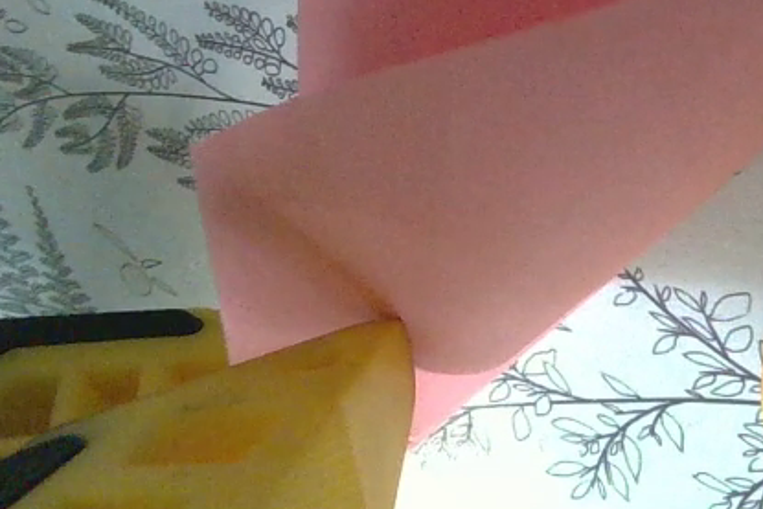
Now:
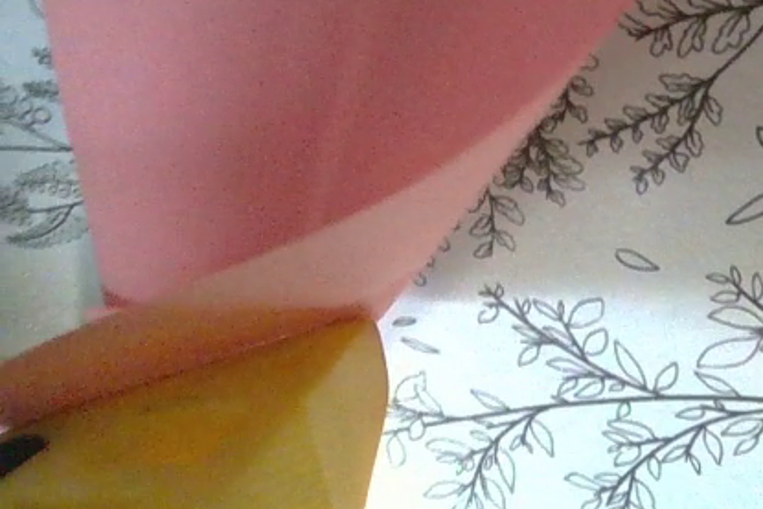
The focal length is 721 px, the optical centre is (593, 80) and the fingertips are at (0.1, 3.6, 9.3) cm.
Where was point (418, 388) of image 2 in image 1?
[547, 365]
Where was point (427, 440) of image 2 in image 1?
[553, 417]
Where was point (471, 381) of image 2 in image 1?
[602, 364]
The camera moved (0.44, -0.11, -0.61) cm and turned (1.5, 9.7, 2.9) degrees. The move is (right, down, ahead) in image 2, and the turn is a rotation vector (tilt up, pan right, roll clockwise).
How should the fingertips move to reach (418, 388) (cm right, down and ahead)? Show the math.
Same point in image 1: (547, 365)
Lens distortion: small, but the point shifts too little to triangulate reliably
Depth ≈ 10.9 cm
Right of the camera = (x - centre x) * depth / focal length = (418 - 593) * 10.9 / 721 = -2.6 cm
Down from the camera = (y - centre y) * depth / focal length = (388 - 80) * 10.9 / 721 = 4.7 cm
Offset = (right, down, depth) - fingertips = (-2.6, 4.7, 10.9) - (0.1, 3.6, 9.3) = (-2.7, 1.1, 1.6) cm
Between the fingers? maybe
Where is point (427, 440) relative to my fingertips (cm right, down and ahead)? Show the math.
Same point in image 1: (553, 417)
Lens distortion: small, but the point shifts too little to triangulate reliably
Depth ≈ 11.3 cm
Right of the camera = (x - centre x) * depth / focal length = (427 - 593) * 11.3 / 721 = -2.6 cm
Down from the camera = (y - centre y) * depth / focal length = (440 - 80) * 11.3 / 721 = 5.6 cm
Offset = (right, down, depth) - fingertips = (-2.6, 5.6, 11.3) - (0.1, 3.6, 9.3) = (-2.7, 2.0, 2.0) cm
Between the fingers? no
